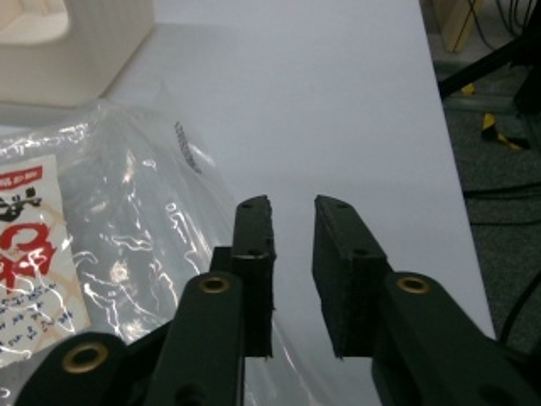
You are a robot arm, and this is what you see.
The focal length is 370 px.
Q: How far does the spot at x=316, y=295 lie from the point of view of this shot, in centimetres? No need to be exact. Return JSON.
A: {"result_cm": 16}
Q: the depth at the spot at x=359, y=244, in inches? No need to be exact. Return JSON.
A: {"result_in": 3}
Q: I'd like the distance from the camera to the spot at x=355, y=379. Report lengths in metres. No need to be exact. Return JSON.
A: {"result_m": 0.14}
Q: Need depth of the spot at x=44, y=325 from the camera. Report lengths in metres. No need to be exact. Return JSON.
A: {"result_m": 0.13}
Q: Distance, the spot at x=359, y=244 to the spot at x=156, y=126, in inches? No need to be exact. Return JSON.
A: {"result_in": 7}
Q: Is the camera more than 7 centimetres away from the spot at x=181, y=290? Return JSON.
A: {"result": true}
